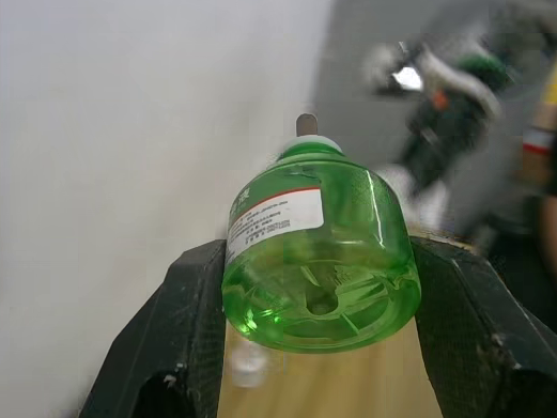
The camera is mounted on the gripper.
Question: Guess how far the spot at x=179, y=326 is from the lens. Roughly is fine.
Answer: about 6 centimetres

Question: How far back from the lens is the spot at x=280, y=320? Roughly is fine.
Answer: about 9 centimetres

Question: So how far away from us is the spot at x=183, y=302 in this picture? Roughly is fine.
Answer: about 7 centimetres

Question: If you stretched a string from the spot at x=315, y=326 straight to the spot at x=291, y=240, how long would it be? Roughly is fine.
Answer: about 3 centimetres

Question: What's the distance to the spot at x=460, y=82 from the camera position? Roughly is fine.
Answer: about 28 centimetres

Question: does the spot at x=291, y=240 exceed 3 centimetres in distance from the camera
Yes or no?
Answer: yes

